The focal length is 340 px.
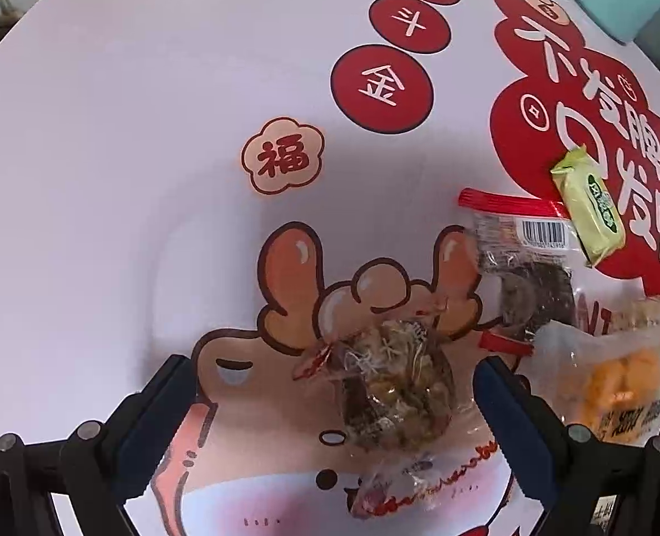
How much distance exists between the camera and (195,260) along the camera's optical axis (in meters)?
0.13

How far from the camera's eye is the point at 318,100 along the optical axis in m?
0.15

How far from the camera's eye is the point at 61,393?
0.11m

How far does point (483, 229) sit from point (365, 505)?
5.52 inches

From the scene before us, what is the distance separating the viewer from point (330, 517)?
0.12m

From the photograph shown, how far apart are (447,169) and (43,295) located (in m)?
0.20

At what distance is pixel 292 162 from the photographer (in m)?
0.14

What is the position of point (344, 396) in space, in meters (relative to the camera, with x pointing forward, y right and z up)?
(0.108, 0.005, -0.043)

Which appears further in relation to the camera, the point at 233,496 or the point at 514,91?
the point at 514,91

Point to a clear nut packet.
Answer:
(397,393)

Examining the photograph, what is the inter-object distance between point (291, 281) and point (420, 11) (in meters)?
0.20

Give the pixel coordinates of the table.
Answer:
(111, 165)

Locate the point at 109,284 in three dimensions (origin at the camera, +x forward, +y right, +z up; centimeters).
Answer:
(12.3, -9.3, -0.7)

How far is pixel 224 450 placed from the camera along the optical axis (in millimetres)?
120

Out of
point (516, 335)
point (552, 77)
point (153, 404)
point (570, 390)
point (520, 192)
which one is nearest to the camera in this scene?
point (153, 404)

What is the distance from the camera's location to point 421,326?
110 millimetres

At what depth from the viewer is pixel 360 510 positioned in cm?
12.4

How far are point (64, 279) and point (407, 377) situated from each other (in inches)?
5.85

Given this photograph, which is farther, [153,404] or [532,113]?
[532,113]
